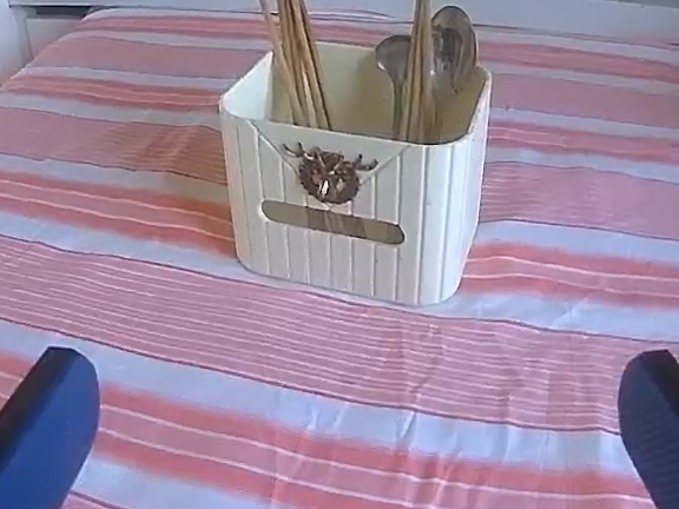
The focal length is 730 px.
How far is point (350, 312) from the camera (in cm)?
46.3
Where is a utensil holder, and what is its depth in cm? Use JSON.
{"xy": [351, 209], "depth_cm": 44.4}
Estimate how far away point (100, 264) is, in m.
0.501
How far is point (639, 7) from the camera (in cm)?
83.0
